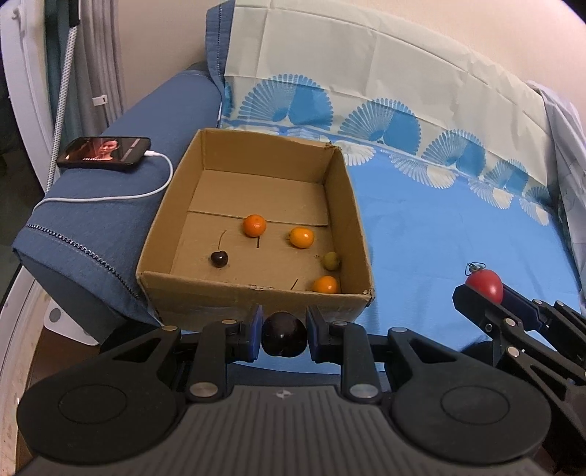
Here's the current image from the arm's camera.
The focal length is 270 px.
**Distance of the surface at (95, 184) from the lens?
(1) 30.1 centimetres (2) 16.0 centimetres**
1

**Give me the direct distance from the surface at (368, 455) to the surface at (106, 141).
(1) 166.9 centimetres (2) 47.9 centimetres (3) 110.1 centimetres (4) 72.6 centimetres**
2

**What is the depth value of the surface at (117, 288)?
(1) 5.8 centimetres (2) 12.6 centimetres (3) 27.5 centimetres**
3

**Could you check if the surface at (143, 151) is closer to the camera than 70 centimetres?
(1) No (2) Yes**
2

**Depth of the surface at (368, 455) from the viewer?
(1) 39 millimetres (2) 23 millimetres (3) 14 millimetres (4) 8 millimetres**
1

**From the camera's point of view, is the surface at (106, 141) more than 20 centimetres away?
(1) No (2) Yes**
2

